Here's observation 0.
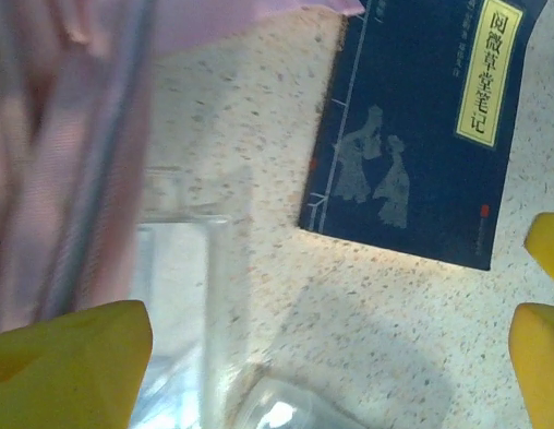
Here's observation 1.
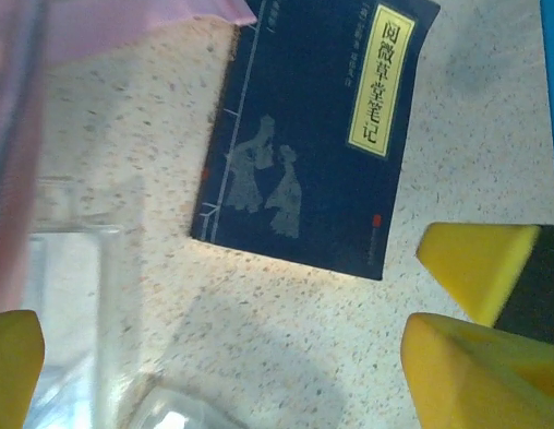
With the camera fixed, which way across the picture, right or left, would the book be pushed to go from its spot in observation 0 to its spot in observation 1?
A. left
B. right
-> A
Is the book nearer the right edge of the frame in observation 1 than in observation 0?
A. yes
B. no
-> B
